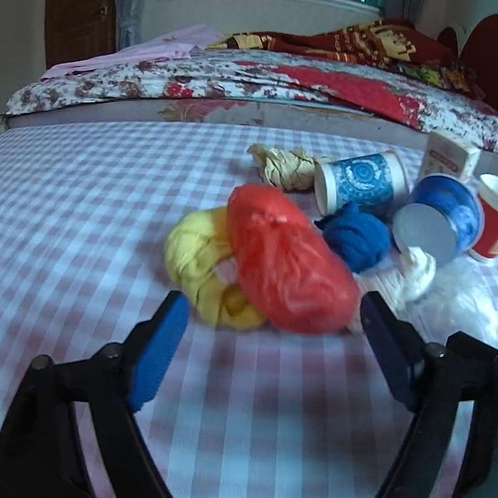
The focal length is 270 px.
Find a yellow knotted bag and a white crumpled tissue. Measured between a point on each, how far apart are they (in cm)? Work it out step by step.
Yellow knotted bag: pixel (203, 262), depth ~ 16.8 cm
White crumpled tissue: pixel (416, 271), depth ~ 16.5 cm
Difference across the image ~ 14.2 cm
Depth difference = 16.8 - 16.5 = 0.3 cm
Straight-line distance = sqrt(difference across the image**2 + depth difference**2) = sqrt(14.2**2 + 0.3**2) = 14.2 cm
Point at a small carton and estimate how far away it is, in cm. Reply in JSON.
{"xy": [451, 155], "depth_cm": 21.7}
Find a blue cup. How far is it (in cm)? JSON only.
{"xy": [441, 218], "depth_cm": 19.5}
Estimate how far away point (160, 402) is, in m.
0.13
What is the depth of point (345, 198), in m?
0.25
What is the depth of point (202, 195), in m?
0.29
